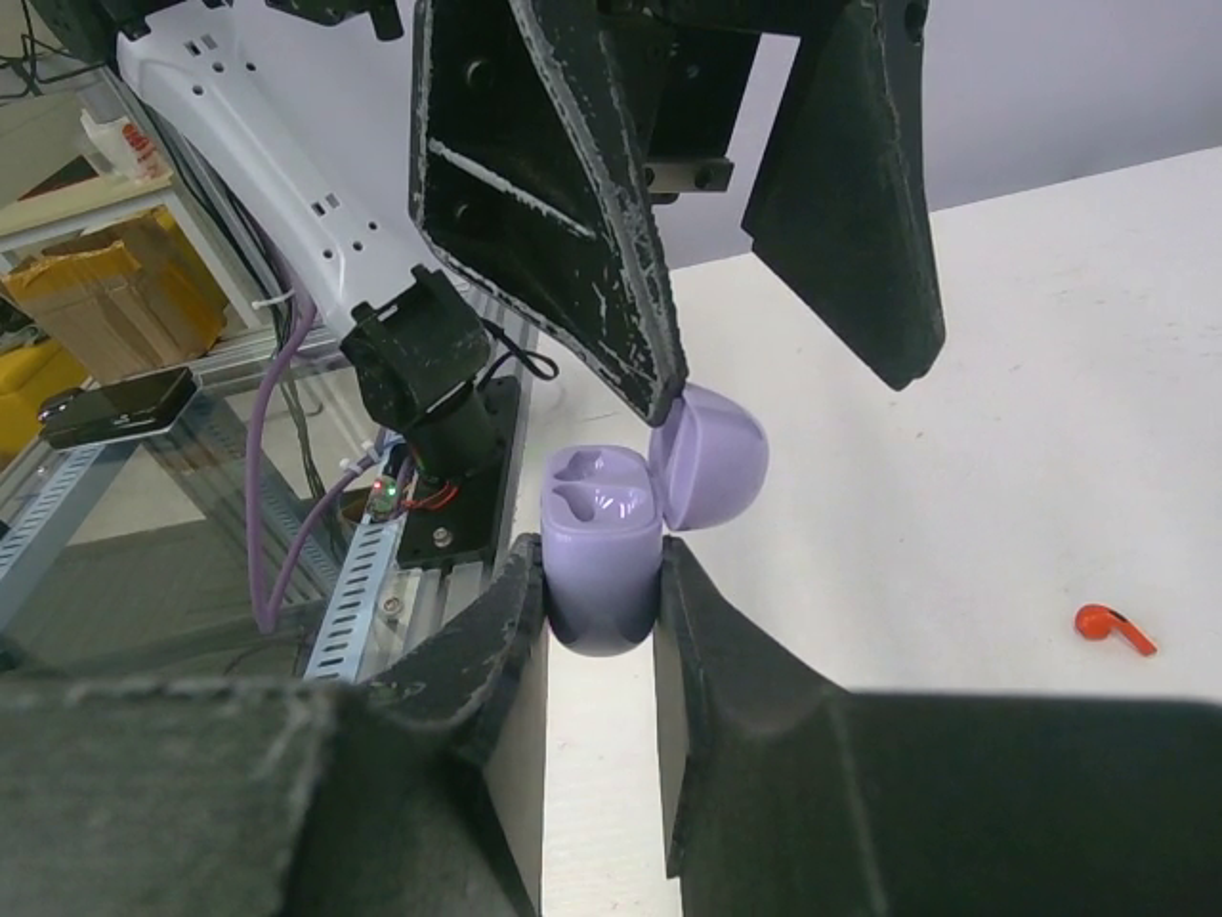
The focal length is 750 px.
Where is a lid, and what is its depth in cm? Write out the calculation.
Position in the image: (707, 457)
Edges: (665, 518), (745, 409)
Size in the image = sqrt((745 - 665)^2 + (518 - 409)^2) = 135 px
Actual size ≈ 2.3 cm
Distance = focal length * actual size / size in the image = 750 * 2.3 / 135 = 12.8 cm
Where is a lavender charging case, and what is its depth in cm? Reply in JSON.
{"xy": [602, 541], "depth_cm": 11.4}
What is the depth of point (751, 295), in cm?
64.0
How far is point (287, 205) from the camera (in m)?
0.431
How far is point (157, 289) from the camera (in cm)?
78.6
